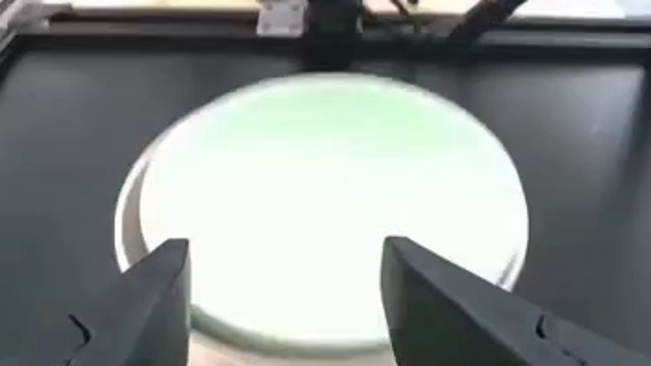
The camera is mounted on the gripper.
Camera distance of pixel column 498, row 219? 23.1 centimetres
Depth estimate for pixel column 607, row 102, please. 62.3 centimetres
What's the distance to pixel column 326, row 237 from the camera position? 22.5 centimetres
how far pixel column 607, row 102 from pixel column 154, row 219 52.8 centimetres
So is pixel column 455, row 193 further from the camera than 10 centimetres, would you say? yep
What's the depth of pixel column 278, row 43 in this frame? 69.0 centimetres
